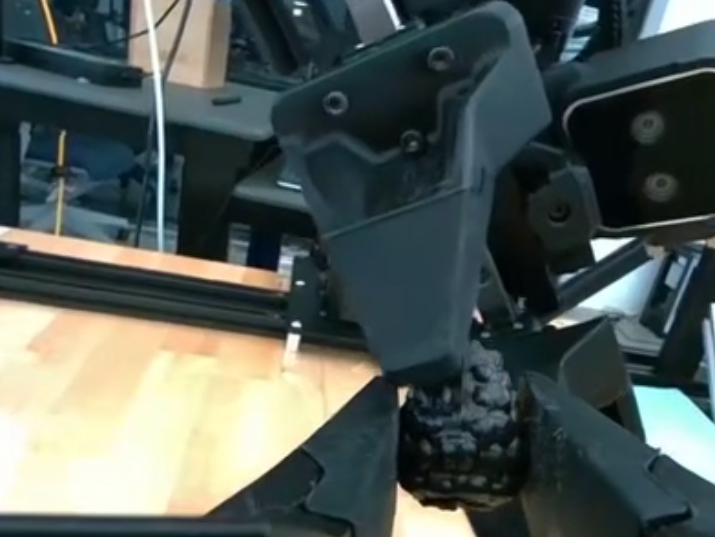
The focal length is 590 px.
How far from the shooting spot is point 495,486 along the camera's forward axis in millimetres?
90

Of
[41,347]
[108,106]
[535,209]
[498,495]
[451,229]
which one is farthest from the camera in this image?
[108,106]

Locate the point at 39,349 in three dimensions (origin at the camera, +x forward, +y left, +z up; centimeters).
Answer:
(46.6, 24.4, -6.3)

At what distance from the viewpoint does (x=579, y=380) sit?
0.144 meters

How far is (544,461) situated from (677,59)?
13.0 centimetres

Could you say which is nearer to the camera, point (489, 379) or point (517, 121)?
point (489, 379)

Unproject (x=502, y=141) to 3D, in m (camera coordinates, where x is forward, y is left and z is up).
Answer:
(0.133, -0.033, 0.029)

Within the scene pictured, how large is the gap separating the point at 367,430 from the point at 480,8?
0.097m

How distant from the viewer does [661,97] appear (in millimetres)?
159

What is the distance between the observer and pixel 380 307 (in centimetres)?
10.8

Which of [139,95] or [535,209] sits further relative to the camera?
[139,95]

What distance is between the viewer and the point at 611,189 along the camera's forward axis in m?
0.174

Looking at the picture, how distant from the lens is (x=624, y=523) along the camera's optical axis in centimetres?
5.6

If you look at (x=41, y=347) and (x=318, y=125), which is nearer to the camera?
(x=318, y=125)

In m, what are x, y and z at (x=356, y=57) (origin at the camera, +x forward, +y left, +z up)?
(0.140, 0.000, 0.049)

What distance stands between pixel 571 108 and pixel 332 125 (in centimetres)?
7.2

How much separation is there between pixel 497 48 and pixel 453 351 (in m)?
0.072

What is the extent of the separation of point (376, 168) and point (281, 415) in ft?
1.120

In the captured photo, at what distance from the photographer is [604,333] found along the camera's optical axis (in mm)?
156

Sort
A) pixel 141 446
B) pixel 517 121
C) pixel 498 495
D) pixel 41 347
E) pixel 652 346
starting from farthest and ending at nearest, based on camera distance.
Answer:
pixel 652 346, pixel 41 347, pixel 141 446, pixel 517 121, pixel 498 495

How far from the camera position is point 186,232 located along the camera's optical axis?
871mm

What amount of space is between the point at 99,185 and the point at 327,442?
8.763 feet

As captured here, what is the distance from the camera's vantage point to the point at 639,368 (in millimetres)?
618
